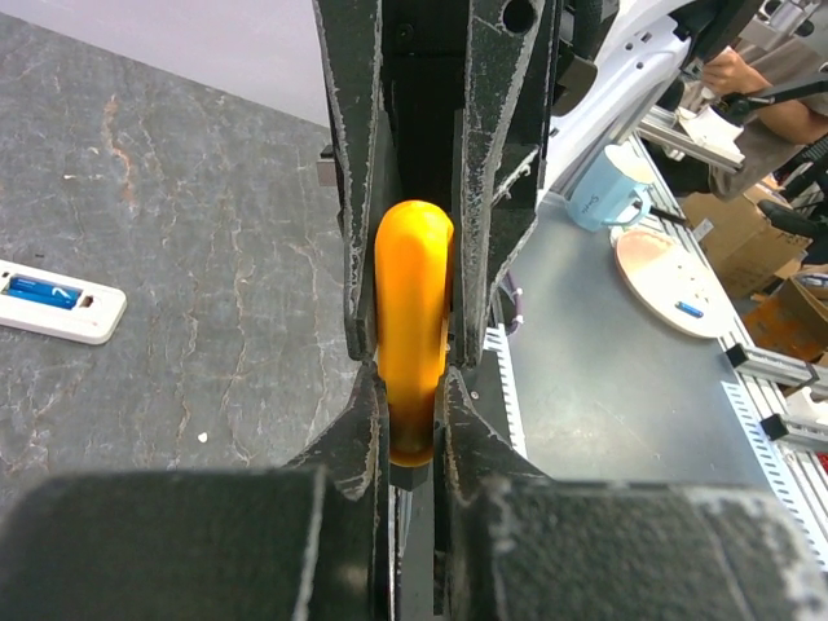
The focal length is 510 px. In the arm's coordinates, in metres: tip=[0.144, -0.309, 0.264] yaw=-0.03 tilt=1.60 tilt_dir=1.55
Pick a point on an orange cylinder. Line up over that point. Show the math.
Orange cylinder: pixel (412, 249)
Going straight down, the gripper lands at: (414, 378)
Gap right in the image: about -0.020 m
Gap up in the image: about -0.006 m, after correcting for the viewing angle (in raw pixels, the point is above the landing spot)
Image right, in the arm's axes = (cos(yaw), sin(yaw)) = (cos(-0.03), sin(-0.03)) = (1.000, -0.030)
Image up, in the arm's axes = (-sin(yaw), cos(yaw)) = (0.030, 1.000)
Move = gap right * image right + gap up * image up = -0.020 * (1.000, -0.030) + (-0.006) * (0.030, 1.000) = (-0.020, -0.005) m
Target = tip + move = (0.144, -0.309) + (-0.020, -0.005) = (0.124, -0.314) m
Distance to move = sqrt((-0.020)^2 + (-0.005)^2) = 0.021 m
Lined up to begin with (within 0.02 m)? 0.021 >= 0.02, so no
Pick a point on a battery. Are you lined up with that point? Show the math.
Battery: pixel (32, 290)
Going straight down, the gripper lands at: (414, 378)
Gap right in the image: about -0.212 m
Gap up in the image: about 0.171 m
Image right, in the arm's axes = (cos(yaw), sin(yaw)) = (cos(-0.03), sin(-0.03)) = (1.000, -0.030)
Image up, in the arm's axes = (-sin(yaw), cos(yaw)) = (0.030, 1.000)
Move = gap right * image right + gap up * image up = -0.212 * (1.000, -0.030) + 0.171 * (0.030, 1.000) = (-0.207, 0.177) m
Target = tip + move = (0.144, -0.309) + (-0.207, 0.177) = (-0.063, -0.132) m
Distance to move = sqrt((-0.207)^2 + 0.177^2) = 0.272 m
Lined up (within 0.02 m)? 0.272 >= 0.02, so no
